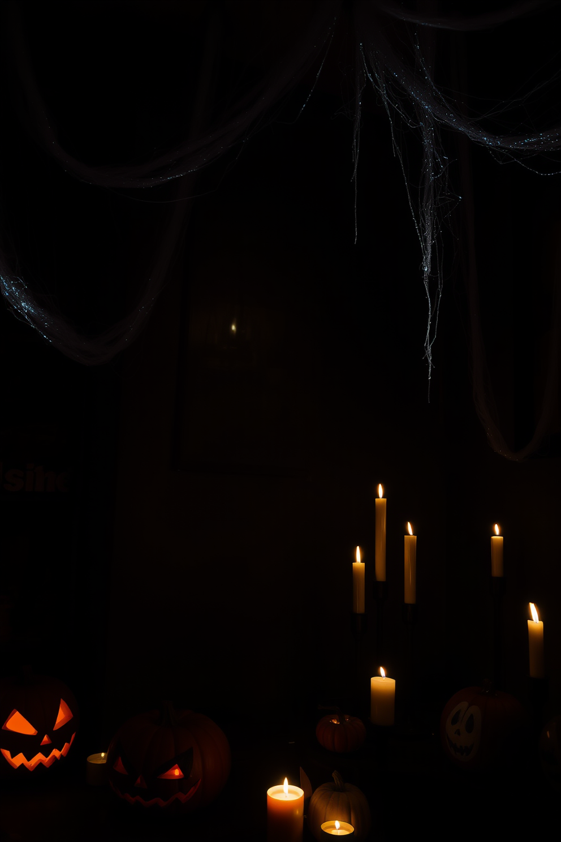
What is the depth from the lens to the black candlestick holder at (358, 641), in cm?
173.3
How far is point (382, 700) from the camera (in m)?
1.454
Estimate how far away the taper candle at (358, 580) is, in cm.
173.1
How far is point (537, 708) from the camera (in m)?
1.438
